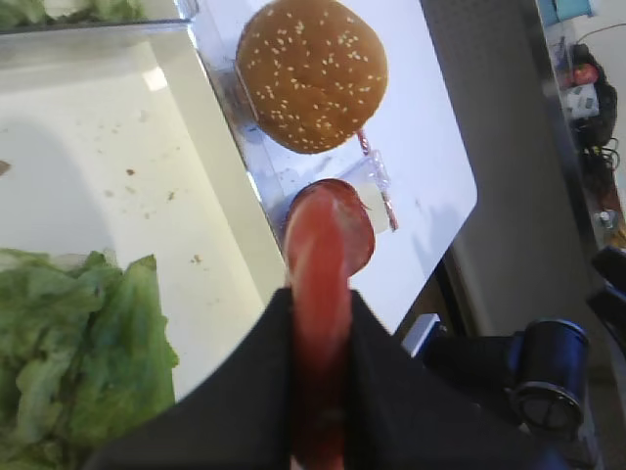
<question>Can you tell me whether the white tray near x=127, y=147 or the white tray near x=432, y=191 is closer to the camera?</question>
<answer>the white tray near x=127, y=147</answer>
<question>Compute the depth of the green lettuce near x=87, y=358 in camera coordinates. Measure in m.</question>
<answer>roughly 0.180 m</answer>
